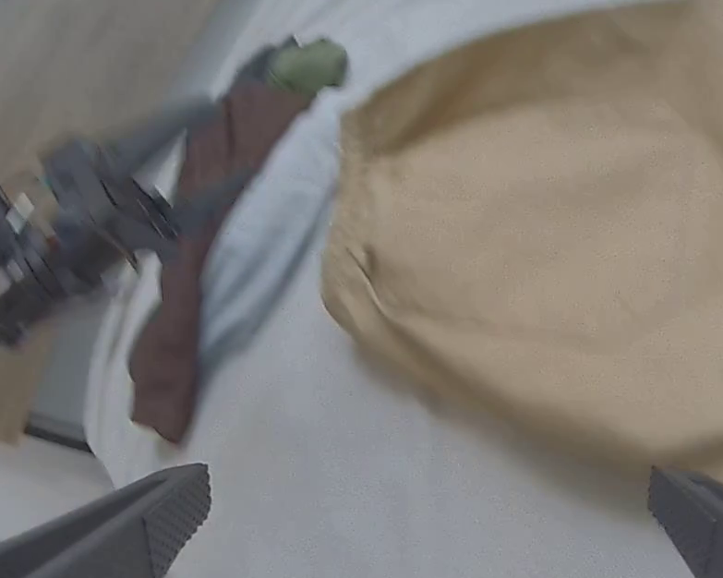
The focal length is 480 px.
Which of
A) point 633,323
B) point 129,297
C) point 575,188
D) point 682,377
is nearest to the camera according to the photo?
point 682,377

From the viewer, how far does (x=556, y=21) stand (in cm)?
20.9

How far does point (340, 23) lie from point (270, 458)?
0.493 metres

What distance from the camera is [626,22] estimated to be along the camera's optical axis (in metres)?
0.187

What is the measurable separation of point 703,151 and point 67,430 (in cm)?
105.9

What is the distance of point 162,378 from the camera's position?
0.470 m

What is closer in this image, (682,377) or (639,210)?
(682,377)

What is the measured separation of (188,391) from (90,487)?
71.7 centimetres

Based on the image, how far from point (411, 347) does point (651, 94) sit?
16.6 centimetres

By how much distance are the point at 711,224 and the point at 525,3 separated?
23.5 cm

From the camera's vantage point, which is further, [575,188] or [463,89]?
[463,89]

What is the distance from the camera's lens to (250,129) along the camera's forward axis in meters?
0.497

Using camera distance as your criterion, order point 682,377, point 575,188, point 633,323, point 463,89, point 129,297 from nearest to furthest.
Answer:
point 682,377 → point 633,323 → point 575,188 → point 463,89 → point 129,297

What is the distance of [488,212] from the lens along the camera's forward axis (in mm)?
213

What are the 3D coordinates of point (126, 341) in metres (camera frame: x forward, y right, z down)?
(0.717, -0.365, 0.085)

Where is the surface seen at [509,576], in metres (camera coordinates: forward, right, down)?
(0.188, 0.061, 0.127)

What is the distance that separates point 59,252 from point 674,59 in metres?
0.362

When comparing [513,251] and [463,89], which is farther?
[463,89]

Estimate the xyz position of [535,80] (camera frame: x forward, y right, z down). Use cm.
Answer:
(22.8, 9.1, -11.0)

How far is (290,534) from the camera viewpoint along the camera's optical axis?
304 mm

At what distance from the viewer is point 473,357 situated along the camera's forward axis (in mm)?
192

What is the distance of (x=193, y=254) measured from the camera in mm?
474

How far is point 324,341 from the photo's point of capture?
0.349m
